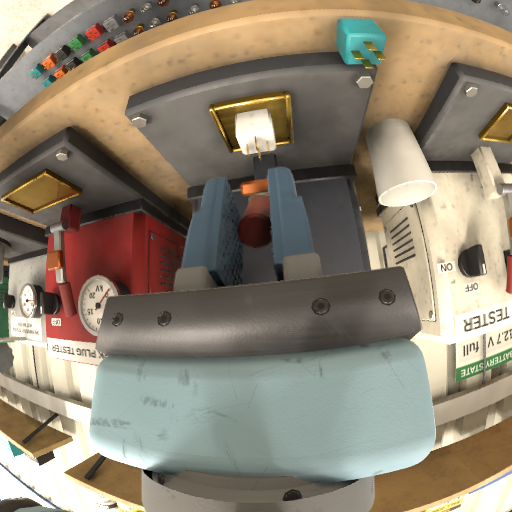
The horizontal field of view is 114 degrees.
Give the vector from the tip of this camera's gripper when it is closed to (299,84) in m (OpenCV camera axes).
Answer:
(0.033, -0.098, 0.029)

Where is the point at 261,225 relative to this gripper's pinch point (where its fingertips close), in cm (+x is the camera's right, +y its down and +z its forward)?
(0.3, 1.4, -1.0)

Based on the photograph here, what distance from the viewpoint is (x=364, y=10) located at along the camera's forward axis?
0.354 feet

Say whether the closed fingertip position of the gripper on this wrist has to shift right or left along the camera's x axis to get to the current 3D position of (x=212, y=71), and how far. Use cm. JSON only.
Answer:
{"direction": "left", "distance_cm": 3.2}

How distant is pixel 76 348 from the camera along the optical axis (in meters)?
0.29

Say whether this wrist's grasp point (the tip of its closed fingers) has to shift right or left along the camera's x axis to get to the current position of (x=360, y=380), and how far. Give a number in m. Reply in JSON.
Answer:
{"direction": "right", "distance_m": 0.024}

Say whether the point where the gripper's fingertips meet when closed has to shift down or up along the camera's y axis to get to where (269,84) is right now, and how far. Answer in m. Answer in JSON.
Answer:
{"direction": "up", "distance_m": 0.096}

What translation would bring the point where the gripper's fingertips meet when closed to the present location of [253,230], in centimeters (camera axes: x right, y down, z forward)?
(0.0, 1.6, -0.8)

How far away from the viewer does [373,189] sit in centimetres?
40.4

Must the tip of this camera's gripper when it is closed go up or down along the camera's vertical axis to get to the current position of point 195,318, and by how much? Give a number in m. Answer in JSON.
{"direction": "down", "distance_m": 0.045}

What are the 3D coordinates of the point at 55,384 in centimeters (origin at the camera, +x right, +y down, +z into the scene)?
(-88.3, 56.6, 79.1)

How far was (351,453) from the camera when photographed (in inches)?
1.58

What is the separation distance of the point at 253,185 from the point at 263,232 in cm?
6.7

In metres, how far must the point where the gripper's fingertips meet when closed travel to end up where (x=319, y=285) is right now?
0.07

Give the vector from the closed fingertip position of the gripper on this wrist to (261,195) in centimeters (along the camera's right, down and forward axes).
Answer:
(0.4, -0.9, 2.6)

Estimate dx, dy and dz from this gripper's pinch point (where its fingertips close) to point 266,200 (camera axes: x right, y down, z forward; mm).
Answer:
(7, -4, 17)

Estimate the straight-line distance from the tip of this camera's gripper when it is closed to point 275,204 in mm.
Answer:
34

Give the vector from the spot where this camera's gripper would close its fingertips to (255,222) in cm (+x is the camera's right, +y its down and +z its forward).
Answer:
(0.1, 1.2, -1.0)
